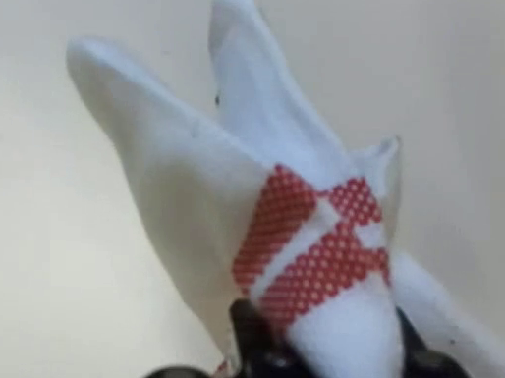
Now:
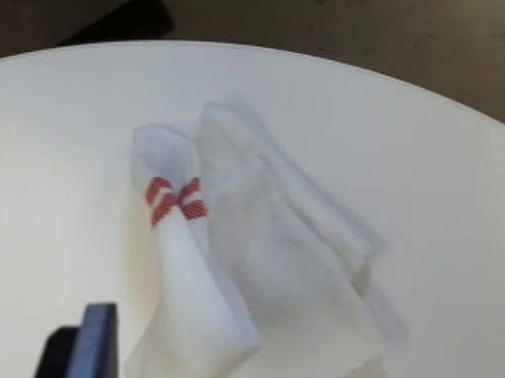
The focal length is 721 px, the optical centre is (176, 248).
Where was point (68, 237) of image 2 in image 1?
[32, 130]
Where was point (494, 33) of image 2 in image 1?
out of view
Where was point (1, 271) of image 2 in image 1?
out of view
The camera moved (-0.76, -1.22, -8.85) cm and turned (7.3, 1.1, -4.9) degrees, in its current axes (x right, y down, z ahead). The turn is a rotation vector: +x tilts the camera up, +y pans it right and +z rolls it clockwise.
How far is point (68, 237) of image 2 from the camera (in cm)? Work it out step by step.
Match in image 1: (32, 130)
Lens distortion: small
Without the rotation = (32, 130) rotated by (-7.3, -1.1, 4.9) degrees = (26, 210)
Shift in x = 26 - 68 = -42 px
Pixels from centre = 26 - 176 = -150 px
Depth = (focal length × move right - pixels from centre × move ahead) / shift = (721 × (-0.76) - (-150) × (-8.85)) / (-42) = (-547.96 - 1327.5) / (-42) = -1875.46 / (-42) = 44.7 cm
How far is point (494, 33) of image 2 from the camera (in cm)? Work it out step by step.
Match in image 1: out of view, so can't triangulate
Estimated depth ≈ 119.6 cm
